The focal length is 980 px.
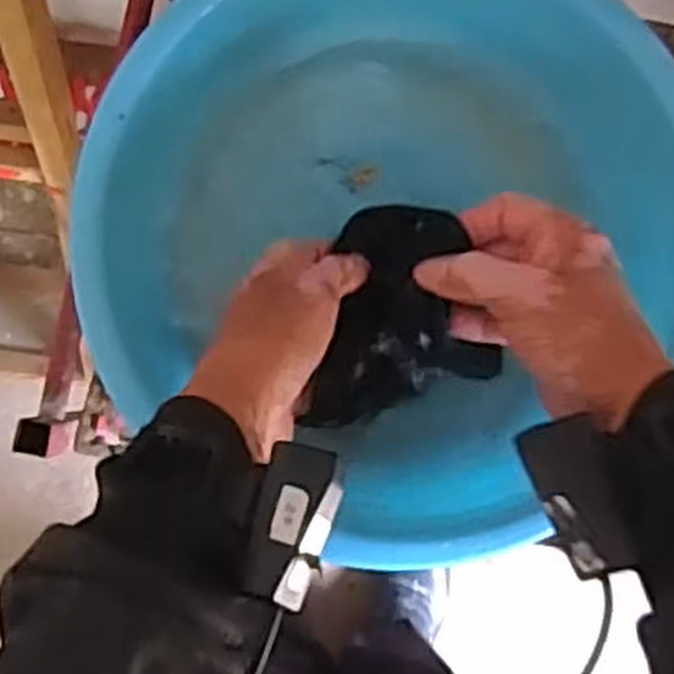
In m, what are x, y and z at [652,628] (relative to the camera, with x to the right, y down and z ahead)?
(0.132, 0.122, 0.422)

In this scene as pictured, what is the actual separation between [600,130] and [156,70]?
0.863 ft

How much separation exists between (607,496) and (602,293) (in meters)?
0.096

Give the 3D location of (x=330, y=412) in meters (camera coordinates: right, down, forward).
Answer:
(-0.004, 0.046, 0.607)

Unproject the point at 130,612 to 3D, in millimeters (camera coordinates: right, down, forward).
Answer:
(-77, 103, 367)

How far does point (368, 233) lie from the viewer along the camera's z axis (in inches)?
22.01

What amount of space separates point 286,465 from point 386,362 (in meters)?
0.165

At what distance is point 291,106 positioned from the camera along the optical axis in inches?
24.89

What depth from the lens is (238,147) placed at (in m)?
0.629

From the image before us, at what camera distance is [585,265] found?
47.4cm

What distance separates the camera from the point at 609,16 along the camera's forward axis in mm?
549

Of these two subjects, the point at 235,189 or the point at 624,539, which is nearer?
the point at 624,539

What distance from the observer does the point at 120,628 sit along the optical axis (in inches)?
14.26

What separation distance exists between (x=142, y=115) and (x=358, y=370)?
19.7 cm

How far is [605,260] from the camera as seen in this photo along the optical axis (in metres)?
0.485

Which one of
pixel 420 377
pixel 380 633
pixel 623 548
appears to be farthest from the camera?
pixel 380 633

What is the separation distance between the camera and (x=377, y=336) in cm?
58.4

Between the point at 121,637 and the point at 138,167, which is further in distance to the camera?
the point at 138,167

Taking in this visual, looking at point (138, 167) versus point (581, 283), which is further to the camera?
point (138, 167)

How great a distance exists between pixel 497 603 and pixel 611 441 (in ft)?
3.064

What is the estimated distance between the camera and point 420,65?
24.79 inches

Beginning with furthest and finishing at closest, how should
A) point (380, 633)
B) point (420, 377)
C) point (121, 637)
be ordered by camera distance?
point (380, 633)
point (420, 377)
point (121, 637)

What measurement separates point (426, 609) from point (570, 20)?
926mm
